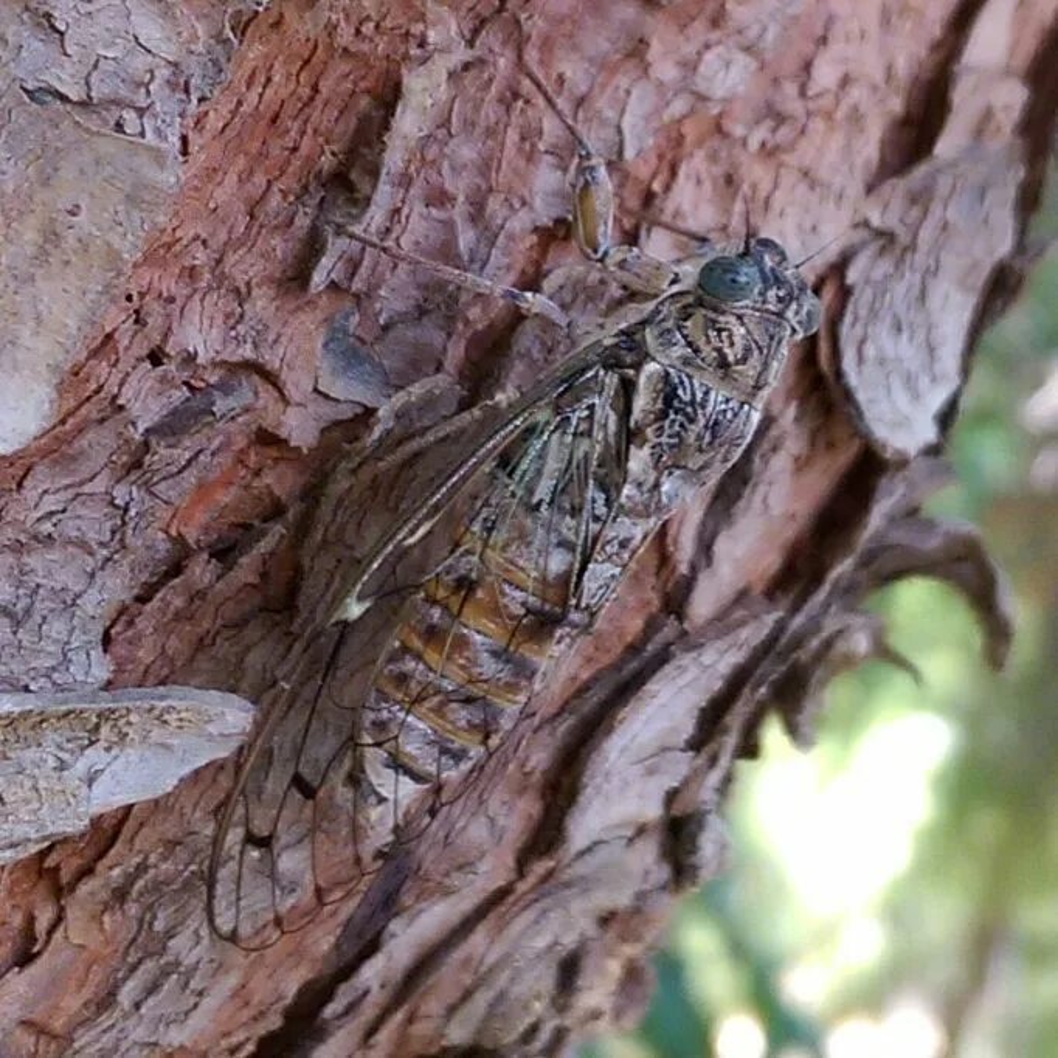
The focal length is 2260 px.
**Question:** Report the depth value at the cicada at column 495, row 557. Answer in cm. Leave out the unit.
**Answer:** 9.6

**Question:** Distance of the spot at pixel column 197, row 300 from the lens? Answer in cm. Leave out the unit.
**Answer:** 8.0

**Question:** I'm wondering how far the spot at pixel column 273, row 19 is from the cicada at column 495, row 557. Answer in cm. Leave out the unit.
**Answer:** 2.7

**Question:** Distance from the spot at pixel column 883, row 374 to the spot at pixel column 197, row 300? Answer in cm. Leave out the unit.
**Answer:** 3.1

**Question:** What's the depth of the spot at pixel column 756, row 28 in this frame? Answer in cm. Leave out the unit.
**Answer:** 8.7

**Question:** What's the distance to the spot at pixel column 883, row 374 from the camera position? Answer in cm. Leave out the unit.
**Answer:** 9.6

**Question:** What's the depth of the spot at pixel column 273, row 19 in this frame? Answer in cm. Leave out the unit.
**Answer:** 7.9

